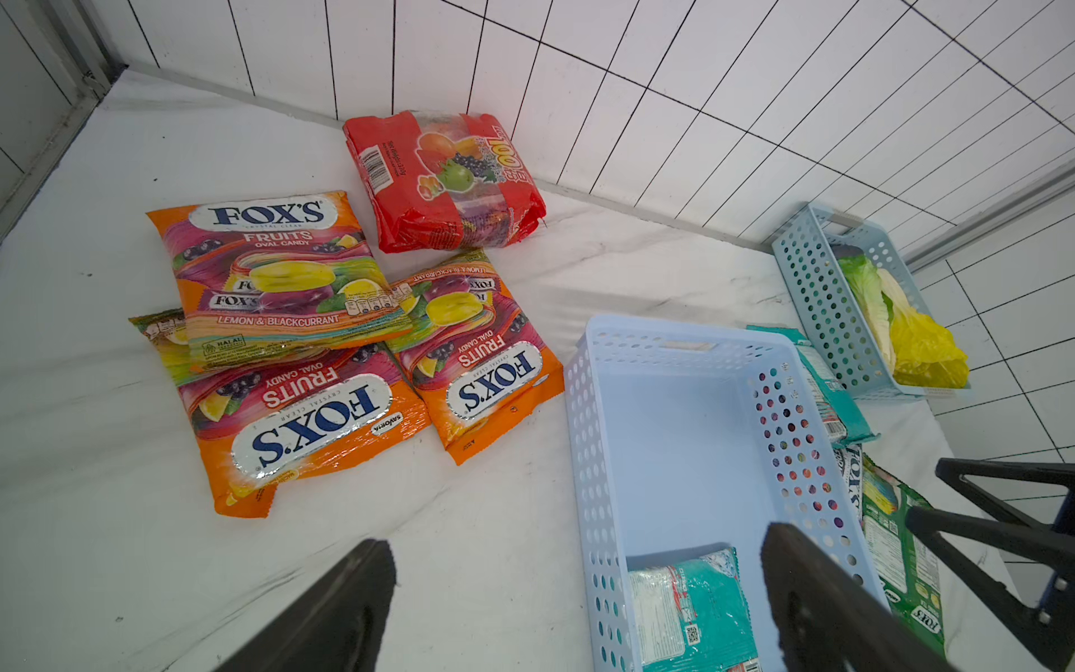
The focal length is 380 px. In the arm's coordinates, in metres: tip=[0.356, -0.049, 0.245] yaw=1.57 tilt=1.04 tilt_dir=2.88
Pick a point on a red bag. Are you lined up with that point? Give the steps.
Red bag: pixel (448, 181)
Spot straight below the gripper: (429, 559)
Gap right in the picture ≈ -0.036 m (measured in the arm's xy plane; from this camera angle, the point appears right of the landing spot)
Gap up in the picture ≈ 0.292 m
Picture right, in the arm's axes = (cos(yaw), sin(yaw)) = (cos(1.57), sin(1.57)) = (0.001, 1.000)
Picture up, in the arm's axes = (-sin(yaw), cos(yaw)) = (-1.000, 0.001)
Move = gap right × picture right + gap up × picture up = -0.036 × (0.001, 1.000) + 0.292 × (-1.000, 0.001) = (-0.292, -0.036) m
New position = tip + move = (0.356, -0.049) + (-0.292, -0.036) = (0.064, -0.085) m
Length of the move = √((-0.292)² + (-0.036)²) = 0.294 m
Lined up (within 0.02 m)? 0.294 ≥ 0.02, so no
